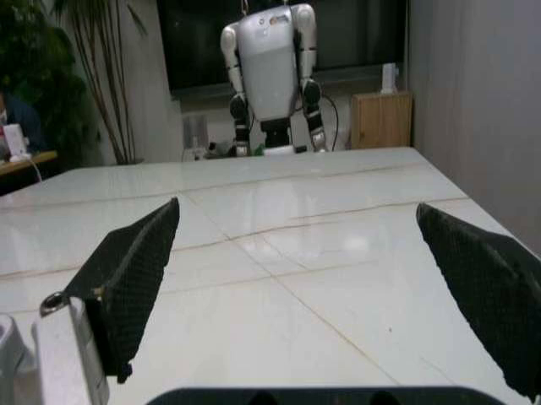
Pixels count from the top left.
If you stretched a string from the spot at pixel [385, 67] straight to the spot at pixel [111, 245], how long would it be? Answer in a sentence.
That's roughly 92.5 inches.
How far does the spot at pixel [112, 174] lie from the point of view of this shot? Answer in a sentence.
It's 39.0 inches away.
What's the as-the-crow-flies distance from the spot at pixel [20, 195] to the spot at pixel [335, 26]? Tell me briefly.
Roughly 80.9 inches.
